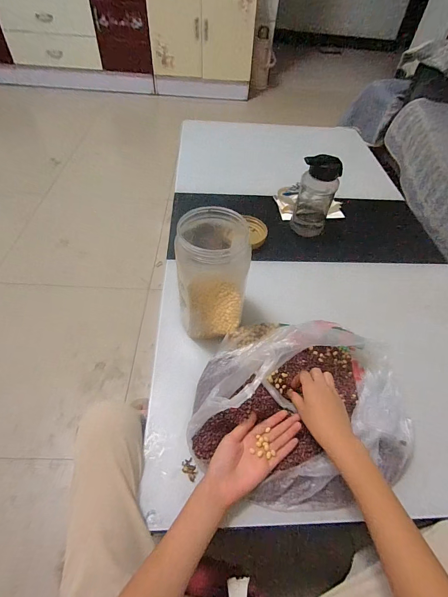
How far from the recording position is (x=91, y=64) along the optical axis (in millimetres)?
2042

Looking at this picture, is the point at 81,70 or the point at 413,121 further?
the point at 81,70

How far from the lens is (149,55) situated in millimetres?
2091

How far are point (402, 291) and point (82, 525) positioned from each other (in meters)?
0.760

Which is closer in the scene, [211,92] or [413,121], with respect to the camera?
[413,121]

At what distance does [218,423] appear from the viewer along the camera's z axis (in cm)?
46.8

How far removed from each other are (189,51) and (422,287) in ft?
7.491

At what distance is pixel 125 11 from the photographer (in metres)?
1.890

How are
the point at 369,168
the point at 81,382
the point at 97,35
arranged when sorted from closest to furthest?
the point at 81,382, the point at 369,168, the point at 97,35

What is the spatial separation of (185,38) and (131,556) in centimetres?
264.7

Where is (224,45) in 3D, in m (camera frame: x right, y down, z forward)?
(0.006, -1.715, 2.127)

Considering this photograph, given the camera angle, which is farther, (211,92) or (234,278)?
(211,92)

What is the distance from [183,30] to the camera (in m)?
2.033

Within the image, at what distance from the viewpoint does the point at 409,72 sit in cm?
150.2

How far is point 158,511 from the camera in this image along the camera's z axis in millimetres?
416

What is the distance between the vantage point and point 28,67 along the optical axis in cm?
198.3

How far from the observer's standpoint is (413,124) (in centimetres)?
142.5

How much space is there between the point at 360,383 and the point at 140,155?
6.373ft

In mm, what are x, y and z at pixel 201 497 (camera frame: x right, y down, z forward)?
(-28, 248, 386)

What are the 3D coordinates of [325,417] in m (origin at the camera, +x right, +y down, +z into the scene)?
(0.138, 0.162, 0.421)

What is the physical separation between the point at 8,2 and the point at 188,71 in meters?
1.052

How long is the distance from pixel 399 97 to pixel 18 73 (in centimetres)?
227.4

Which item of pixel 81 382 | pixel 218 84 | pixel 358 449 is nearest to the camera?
pixel 358 449
